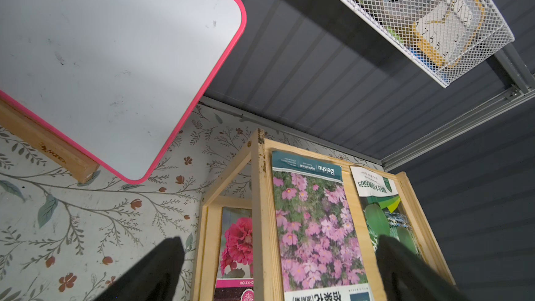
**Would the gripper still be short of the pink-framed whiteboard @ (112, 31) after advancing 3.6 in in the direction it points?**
Yes

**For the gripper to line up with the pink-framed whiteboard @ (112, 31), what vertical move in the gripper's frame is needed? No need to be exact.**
Target offset 3 in up.

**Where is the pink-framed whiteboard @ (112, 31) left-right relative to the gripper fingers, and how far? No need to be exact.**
Roughly 8 in left for the pink-framed whiteboard @ (112, 31).

